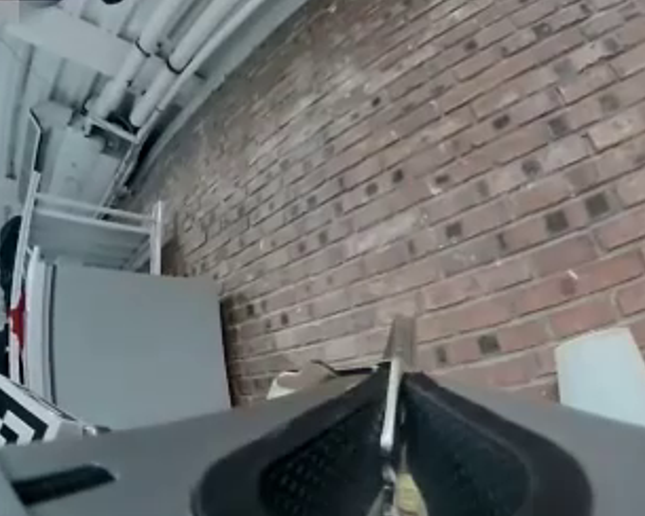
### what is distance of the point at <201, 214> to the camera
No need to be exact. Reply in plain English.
The camera is 141 cm from the point at <201, 214>.

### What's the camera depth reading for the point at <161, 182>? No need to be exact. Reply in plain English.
Around 187 cm.

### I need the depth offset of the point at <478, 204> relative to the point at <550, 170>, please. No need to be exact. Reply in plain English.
About 10 cm.

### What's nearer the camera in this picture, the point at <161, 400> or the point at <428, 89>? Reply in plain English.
The point at <428, 89> is closer to the camera.

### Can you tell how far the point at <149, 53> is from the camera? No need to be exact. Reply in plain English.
The point at <149, 53> sits about 125 cm away.

